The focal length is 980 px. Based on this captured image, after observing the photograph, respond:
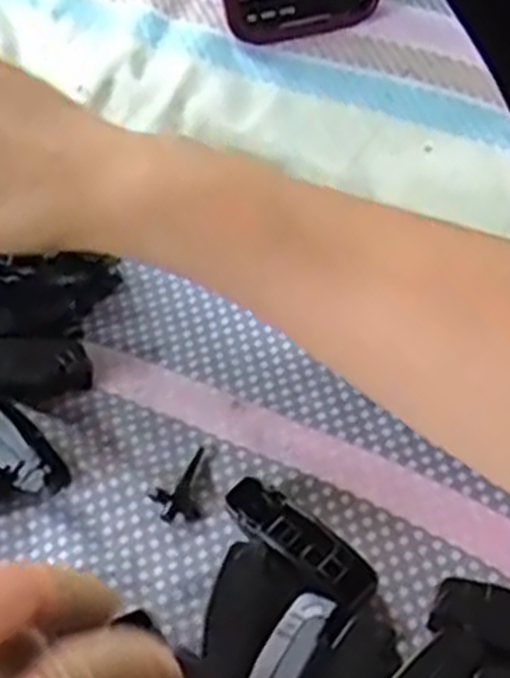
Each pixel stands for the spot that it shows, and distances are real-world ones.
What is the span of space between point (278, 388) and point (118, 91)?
185 mm

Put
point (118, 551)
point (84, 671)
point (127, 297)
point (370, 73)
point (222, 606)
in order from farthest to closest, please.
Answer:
1. point (370, 73)
2. point (127, 297)
3. point (118, 551)
4. point (222, 606)
5. point (84, 671)

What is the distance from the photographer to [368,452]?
34.1 centimetres

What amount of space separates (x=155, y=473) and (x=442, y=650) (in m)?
0.115

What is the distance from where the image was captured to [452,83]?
0.459m

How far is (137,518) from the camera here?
33.1 centimetres

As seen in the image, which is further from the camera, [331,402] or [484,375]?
[331,402]

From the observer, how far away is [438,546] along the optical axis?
0.317 meters

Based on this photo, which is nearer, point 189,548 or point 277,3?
point 189,548

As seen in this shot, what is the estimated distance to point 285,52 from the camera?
1.588 feet

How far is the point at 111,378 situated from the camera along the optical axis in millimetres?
368

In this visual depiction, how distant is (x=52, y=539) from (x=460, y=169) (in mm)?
232

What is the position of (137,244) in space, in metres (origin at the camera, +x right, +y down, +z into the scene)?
(-0.039, -0.031, 0.327)

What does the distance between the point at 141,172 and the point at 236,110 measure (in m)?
0.141

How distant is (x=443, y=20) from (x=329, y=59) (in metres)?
0.064

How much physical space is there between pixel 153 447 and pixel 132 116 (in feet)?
0.576

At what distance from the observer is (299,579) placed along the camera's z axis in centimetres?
29.6

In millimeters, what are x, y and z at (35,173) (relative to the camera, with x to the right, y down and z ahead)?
(-72, -54, 324)

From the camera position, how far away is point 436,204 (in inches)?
16.28

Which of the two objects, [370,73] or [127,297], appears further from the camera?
[370,73]

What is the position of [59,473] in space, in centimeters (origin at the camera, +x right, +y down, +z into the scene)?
(-6.9, 4.8, 34.2)

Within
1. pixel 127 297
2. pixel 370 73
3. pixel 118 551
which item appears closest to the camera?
pixel 118 551

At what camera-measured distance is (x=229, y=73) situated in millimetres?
470
